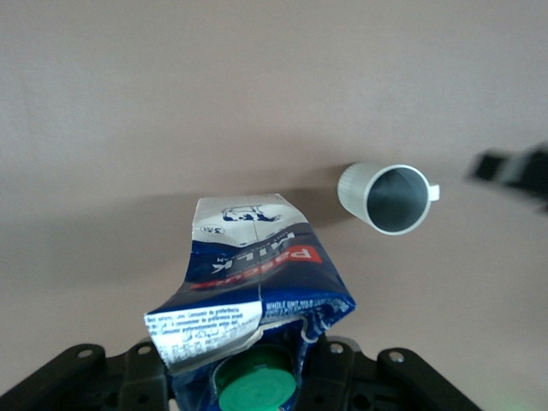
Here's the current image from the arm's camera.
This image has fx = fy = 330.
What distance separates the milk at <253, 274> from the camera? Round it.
12 cm.
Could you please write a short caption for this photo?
A robot gripper with a carton, and a cup nearby.
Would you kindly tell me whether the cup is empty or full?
It looks empty.
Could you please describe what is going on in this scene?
A black gripper at the bottom of the view is at a blue and white carton with a green cap. A white cup with a handle is nearby, against a plain, pale surface. Part of another dark object is blurred at the right edge.
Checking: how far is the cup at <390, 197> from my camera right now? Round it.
45 cm.
